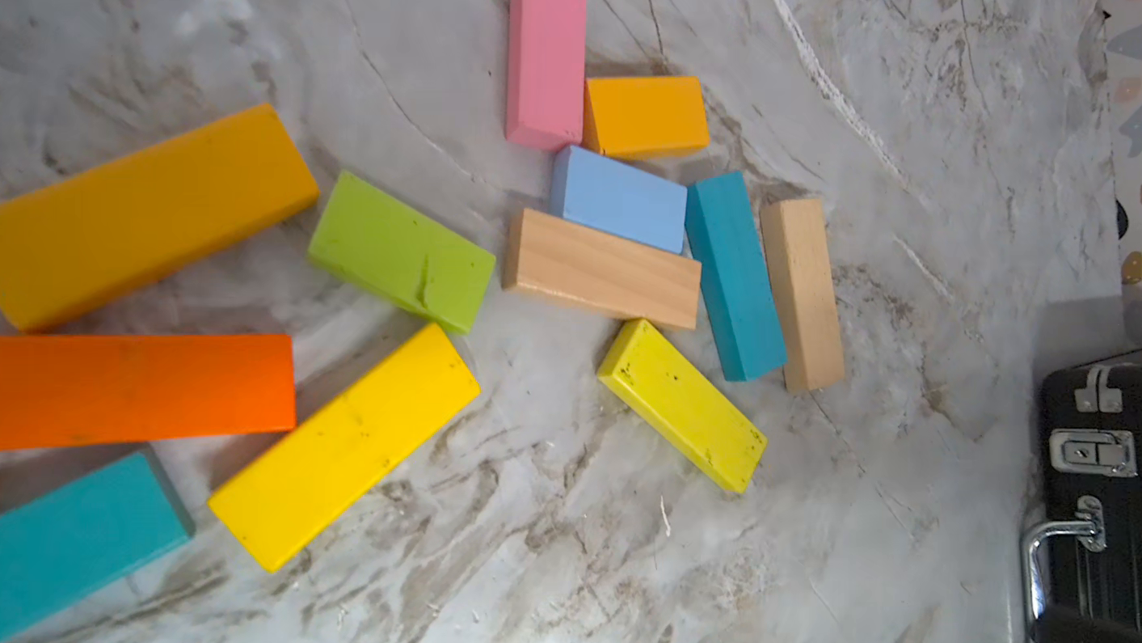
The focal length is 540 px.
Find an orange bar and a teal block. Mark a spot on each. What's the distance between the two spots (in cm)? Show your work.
Orange bar: at (106, 390), depth ≈ 15.7 cm
Teal block: at (39, 554), depth ≈ 15.0 cm
Gap in the image plane ≈ 4.4 cm
Depth gap = 15.7 - 15.0 = 0.7 cm
Distance = √(gap in the image plane² + depth gap²) = √(4.4² + 0.7²) = 4.5 cm
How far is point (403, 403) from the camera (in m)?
0.191
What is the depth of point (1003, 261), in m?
0.377
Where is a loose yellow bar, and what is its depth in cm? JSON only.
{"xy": [344, 445], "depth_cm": 18.3}
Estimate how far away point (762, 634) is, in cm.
27.8
